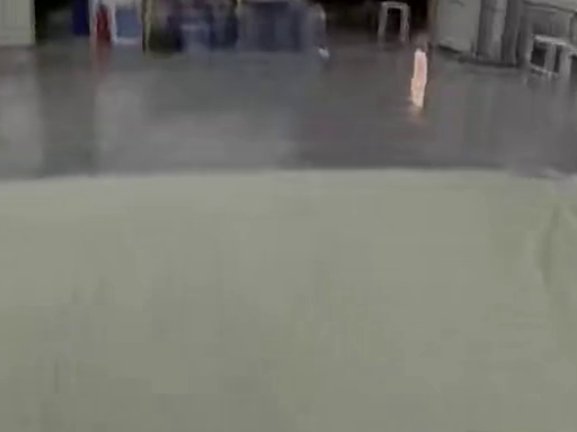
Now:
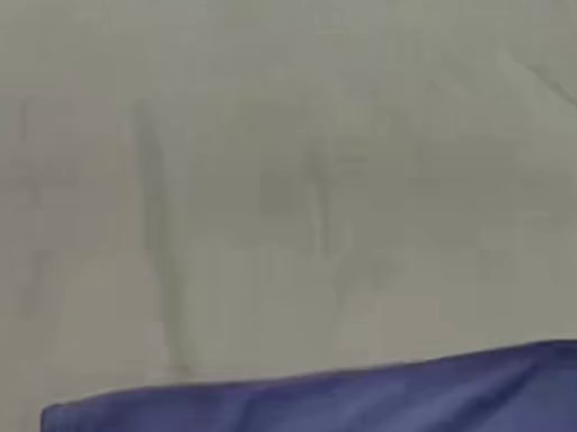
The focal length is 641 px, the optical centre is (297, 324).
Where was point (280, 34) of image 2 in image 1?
[290, 392]
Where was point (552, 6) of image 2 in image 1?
[556, 307]
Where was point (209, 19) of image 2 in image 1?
[219, 365]
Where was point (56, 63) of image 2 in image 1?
[69, 427]
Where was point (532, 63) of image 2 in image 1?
[539, 409]
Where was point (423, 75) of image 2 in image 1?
out of view
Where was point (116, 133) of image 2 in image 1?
out of view
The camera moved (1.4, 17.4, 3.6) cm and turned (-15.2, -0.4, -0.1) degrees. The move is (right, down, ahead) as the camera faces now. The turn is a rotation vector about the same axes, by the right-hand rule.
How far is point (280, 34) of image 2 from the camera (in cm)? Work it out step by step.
Match in image 1: (290, 392)
Lens distortion: too large to triangulate
Estimated depth ~ 55.5 cm
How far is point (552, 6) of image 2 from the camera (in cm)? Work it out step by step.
Match in image 1: (556, 307)
Lens distortion: too large to triangulate
Estimated depth ~ 69.0 cm
